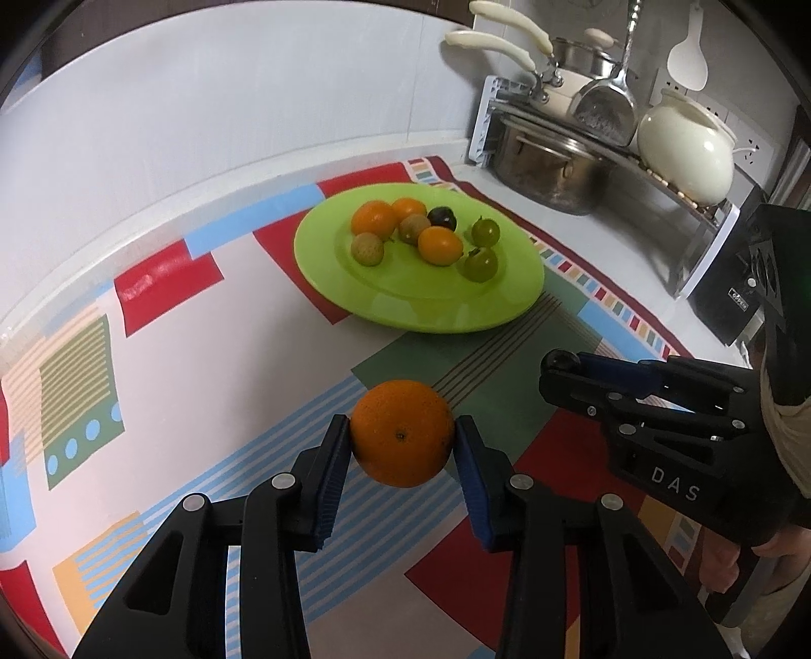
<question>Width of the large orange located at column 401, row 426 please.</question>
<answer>~3.6 cm</answer>
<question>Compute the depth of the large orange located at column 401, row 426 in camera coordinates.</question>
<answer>~10.2 cm</answer>
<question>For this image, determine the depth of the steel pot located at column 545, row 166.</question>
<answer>~34.3 cm</answer>
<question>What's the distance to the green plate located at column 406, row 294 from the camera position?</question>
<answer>~23.0 cm</answer>
